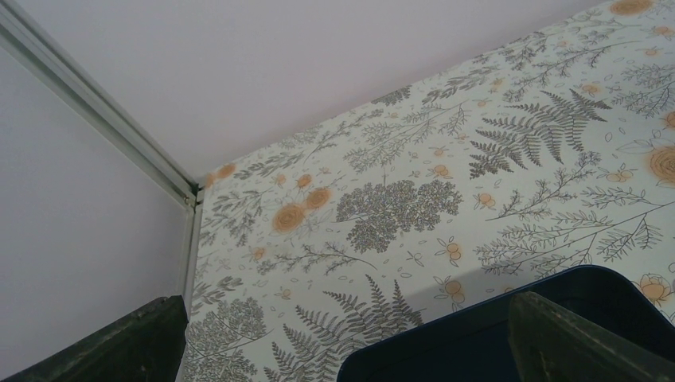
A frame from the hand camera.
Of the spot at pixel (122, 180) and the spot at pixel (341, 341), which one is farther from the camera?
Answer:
the spot at pixel (122, 180)
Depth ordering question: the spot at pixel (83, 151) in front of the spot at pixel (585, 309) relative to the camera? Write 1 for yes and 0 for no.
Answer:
0
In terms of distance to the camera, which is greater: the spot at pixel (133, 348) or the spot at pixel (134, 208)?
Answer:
the spot at pixel (134, 208)
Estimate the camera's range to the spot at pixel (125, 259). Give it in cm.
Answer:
38.2 cm
